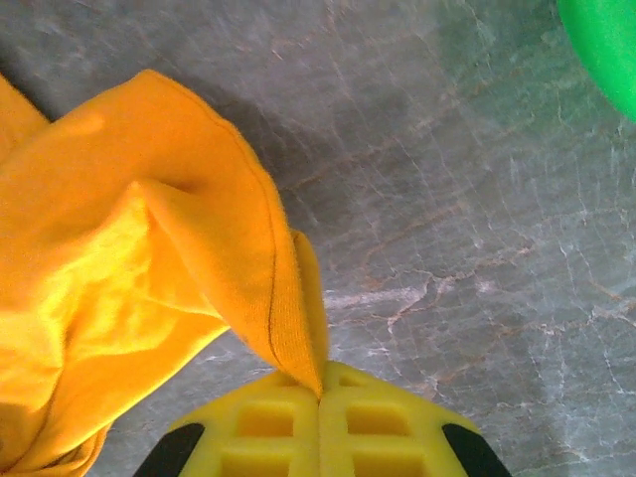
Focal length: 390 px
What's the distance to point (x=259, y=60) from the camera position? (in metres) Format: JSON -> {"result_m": 0.199}
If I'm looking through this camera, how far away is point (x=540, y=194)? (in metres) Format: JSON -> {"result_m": 0.202}
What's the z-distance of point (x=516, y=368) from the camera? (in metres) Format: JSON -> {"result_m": 0.235}
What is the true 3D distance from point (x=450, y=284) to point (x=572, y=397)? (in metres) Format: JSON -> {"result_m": 0.107}
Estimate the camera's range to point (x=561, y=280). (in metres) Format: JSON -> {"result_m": 0.215}
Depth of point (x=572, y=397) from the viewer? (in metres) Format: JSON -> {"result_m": 0.236}
